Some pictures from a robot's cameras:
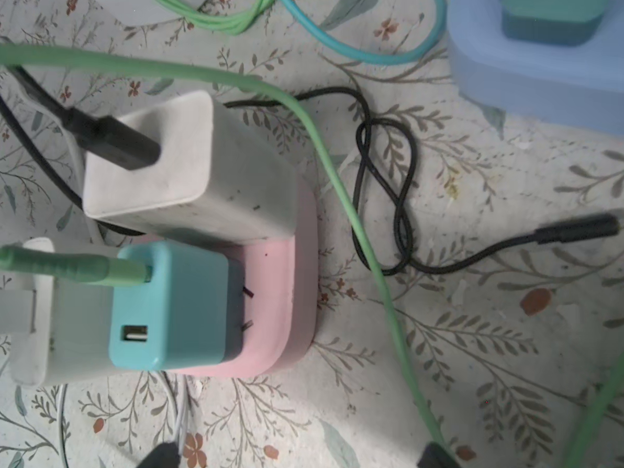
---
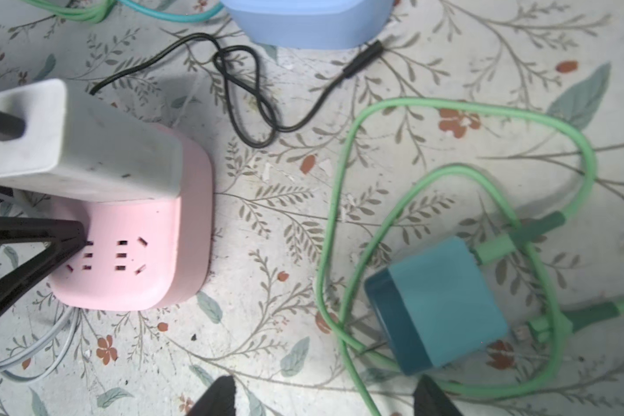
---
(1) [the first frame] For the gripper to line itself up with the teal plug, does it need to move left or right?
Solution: left
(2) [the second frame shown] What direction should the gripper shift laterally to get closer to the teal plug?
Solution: right
